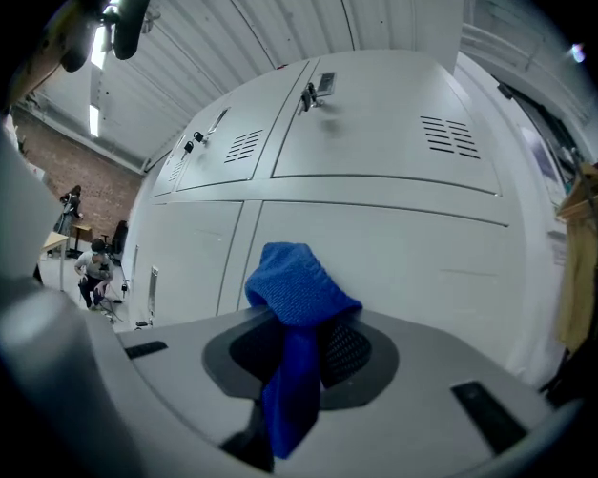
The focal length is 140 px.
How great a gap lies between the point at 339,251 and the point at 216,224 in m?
0.164

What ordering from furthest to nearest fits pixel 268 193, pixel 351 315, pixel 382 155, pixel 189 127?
pixel 189 127 → pixel 268 193 → pixel 382 155 → pixel 351 315

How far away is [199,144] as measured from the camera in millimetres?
302

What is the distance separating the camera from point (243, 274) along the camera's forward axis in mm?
150

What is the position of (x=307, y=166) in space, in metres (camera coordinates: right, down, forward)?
(0.009, -0.081, 0.150)

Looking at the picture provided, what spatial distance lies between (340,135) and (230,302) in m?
0.232

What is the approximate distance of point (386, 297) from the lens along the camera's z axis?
0.098 meters

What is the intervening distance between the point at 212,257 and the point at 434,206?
0.819 feet

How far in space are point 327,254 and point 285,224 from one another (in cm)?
5.2

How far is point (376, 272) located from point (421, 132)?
0.537ft

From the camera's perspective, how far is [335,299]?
80 millimetres

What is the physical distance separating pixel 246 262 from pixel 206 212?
0.397 feet

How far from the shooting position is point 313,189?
0.141 meters

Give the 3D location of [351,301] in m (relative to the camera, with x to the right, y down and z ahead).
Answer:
(0.032, 0.039, 0.083)

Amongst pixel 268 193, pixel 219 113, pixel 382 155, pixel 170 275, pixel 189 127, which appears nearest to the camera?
pixel 382 155

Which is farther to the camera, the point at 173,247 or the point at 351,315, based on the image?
the point at 173,247

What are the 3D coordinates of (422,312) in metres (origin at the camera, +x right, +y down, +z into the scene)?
(0.095, 0.058, 0.084)

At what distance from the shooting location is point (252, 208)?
0.165 metres

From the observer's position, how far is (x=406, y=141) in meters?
0.112

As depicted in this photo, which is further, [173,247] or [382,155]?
[173,247]

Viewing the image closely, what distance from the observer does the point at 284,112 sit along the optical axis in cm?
19.4

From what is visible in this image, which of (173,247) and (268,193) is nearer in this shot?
(268,193)

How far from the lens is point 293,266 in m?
0.088
